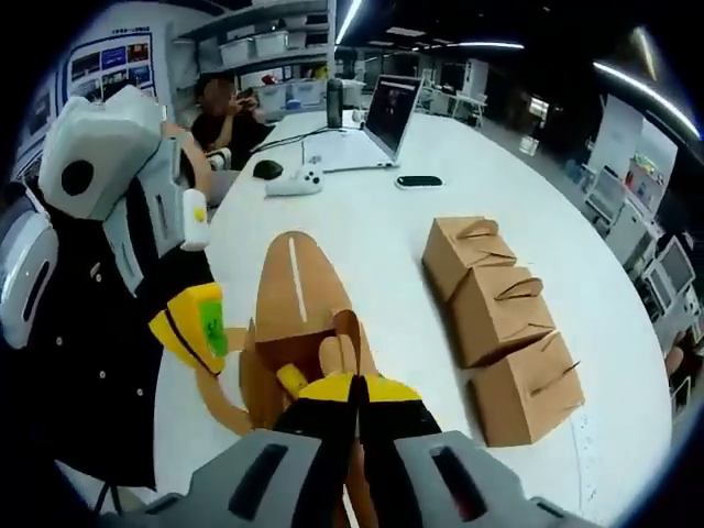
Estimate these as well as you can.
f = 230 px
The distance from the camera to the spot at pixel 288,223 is 420 millimeters.
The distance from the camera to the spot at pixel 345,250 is 376 millimeters.
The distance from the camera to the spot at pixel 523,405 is 137 millimeters.
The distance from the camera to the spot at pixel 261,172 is 547 millimeters.
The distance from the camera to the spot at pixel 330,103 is 821 millimeters.
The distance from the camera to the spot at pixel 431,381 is 236 millimeters.
